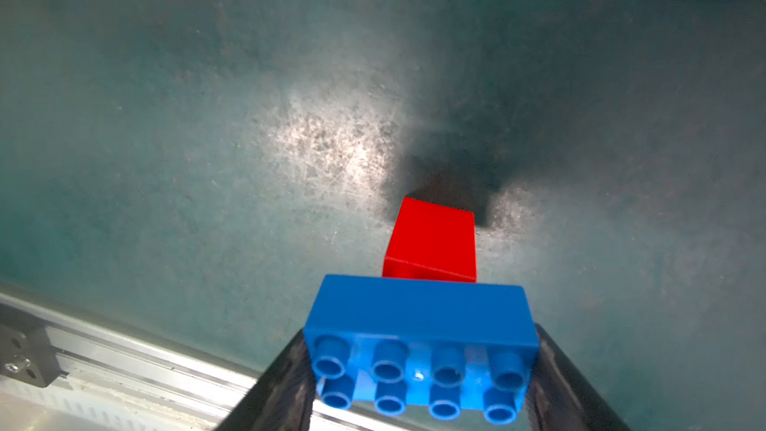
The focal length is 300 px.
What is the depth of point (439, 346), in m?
0.075
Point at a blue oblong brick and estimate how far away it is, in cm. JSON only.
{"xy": [419, 310], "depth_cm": 8.0}
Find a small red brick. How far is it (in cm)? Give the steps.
Position in the image: (432, 236)
Edge pixels: (392, 236), (474, 243)
Span in pixels = sqrt((474 - 392)^2 + (243 - 236)^2) = 82 px
Physical span ≈ 3.2 cm
Distance from the camera = focal length * physical span / span in pixels = 300 * 3.2 / 82 = 11.7 cm
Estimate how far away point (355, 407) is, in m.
0.210
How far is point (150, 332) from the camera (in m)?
0.206
